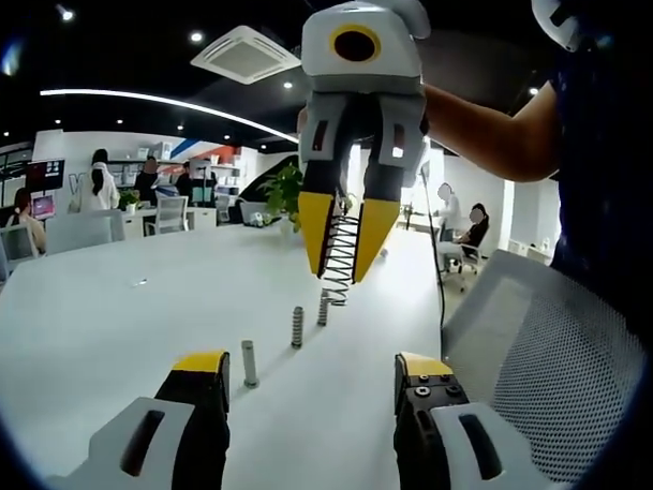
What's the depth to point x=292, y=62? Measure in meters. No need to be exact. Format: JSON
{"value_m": 1.92}
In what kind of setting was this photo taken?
An indoor office
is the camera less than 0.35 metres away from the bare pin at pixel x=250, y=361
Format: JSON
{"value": true}
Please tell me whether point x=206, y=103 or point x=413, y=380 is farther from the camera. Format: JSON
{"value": "point x=206, y=103"}
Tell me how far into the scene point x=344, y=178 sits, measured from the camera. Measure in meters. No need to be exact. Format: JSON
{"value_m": 0.15}
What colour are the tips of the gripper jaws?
Yellow and black
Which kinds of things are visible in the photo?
A coiled spring, small upright metal pieces, grippers, a table, chairs, plants and several people are visible.
